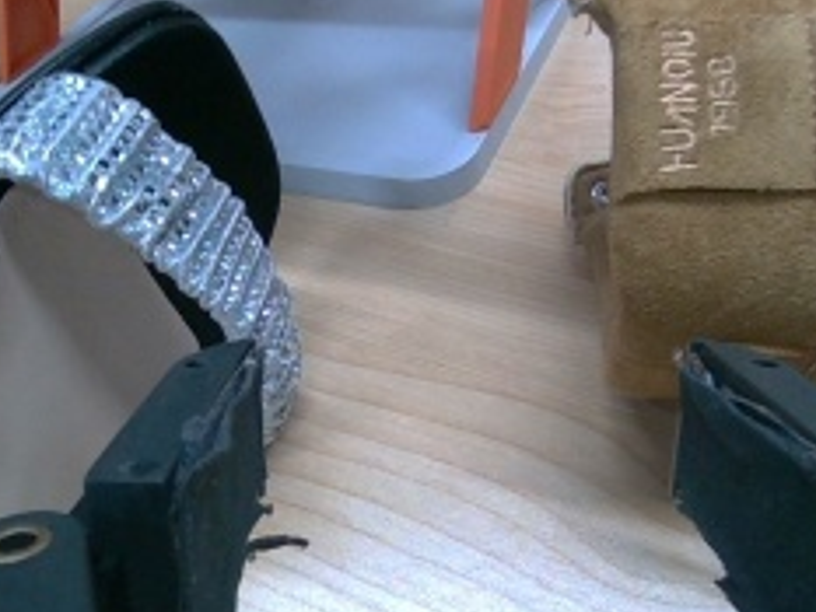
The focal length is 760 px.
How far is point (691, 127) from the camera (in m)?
0.137
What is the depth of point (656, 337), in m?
0.148
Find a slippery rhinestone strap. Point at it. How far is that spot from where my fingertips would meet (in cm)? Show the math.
Where the fingertips would meet: at (464, 392), depth ≈ 11.2 cm
Slippery rhinestone strap: at (152, 208), depth ≈ 15.2 cm
Forward = object depth − fingertip depth = 15.2 − 11.2 = 4.0 cm
Right of the fingertips ≈ -5.9 cm
Down from the fingertips ≈ -3.5 cm
Straight-line distance = √(forward² + right² + down²) = √(4.0² + (-5.9)² + (-3.5)²) = 7.9 cm
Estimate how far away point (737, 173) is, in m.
0.133
